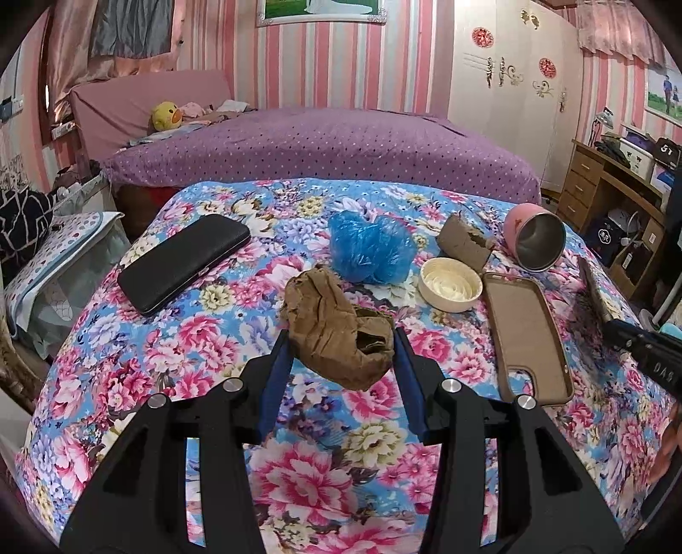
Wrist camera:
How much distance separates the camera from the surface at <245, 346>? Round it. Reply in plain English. 7 inches or so.
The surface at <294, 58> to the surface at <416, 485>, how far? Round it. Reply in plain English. Approximately 119 inches.
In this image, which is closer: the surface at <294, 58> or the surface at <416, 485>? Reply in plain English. The surface at <416, 485> is in front.
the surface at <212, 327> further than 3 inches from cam Yes
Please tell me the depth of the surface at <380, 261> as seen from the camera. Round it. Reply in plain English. Maybe 8 inches.
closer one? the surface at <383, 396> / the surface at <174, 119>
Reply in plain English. The surface at <383, 396> sits closer.
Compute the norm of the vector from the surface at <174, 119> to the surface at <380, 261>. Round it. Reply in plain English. They're about 73 inches apart.
